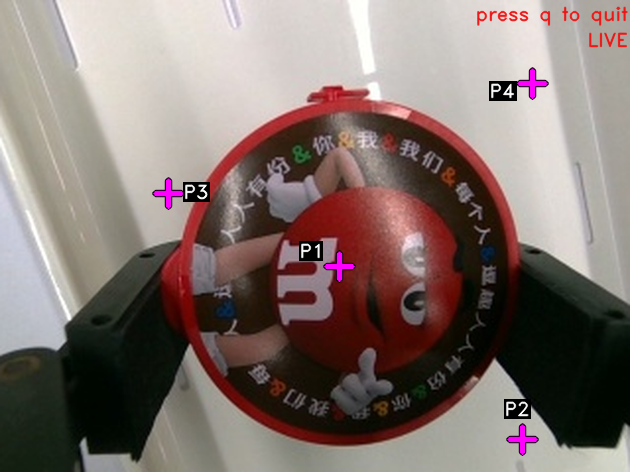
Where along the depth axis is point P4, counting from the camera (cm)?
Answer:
Around 16.3cm.
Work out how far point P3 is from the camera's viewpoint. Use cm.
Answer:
Around 14.1cm.
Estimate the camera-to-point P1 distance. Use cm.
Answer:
Around 6.6cm.
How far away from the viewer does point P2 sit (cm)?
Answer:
Around 18.1cm.
